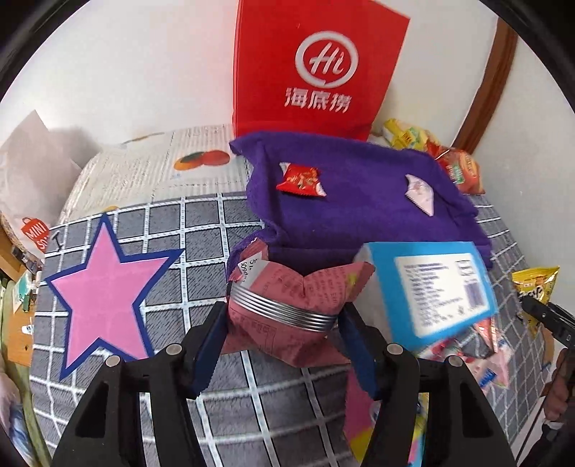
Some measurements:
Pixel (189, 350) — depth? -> Roughly 7.3 cm.
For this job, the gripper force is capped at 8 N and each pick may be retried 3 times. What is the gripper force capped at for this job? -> The gripper force is capped at 8 N.
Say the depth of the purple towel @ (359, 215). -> Roughly 25.5 cm.
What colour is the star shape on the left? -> The star is pink with a dark blue or purple outline.
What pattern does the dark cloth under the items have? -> It has a grid of thin pale lines.
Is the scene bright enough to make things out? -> Yes, the scene is well lit and things are easy to make out.
